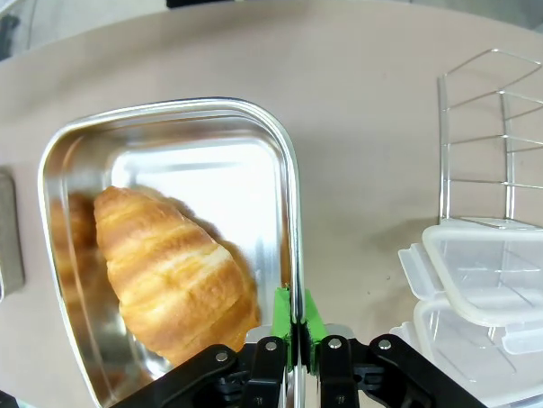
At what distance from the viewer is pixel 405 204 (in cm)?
31.2

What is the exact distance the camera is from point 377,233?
318 mm

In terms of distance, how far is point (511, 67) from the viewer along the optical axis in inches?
11.20

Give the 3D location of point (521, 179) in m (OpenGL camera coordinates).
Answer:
(0.286, 0.029, -0.294)

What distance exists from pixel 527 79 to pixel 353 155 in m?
0.247

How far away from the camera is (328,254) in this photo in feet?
1.064

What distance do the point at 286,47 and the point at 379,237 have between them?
0.714ft

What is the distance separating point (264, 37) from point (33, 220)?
372 millimetres

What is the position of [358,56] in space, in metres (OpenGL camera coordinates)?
(0.089, 0.152, -0.304)

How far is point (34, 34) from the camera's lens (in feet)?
4.229

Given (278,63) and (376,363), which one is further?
(278,63)

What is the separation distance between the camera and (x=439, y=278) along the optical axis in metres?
0.211

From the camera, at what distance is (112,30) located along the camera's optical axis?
1.068ft

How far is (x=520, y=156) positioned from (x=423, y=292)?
233mm

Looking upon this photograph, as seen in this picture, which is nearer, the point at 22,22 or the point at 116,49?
the point at 116,49

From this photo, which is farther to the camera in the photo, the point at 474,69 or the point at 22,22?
the point at 22,22

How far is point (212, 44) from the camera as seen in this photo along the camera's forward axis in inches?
12.49
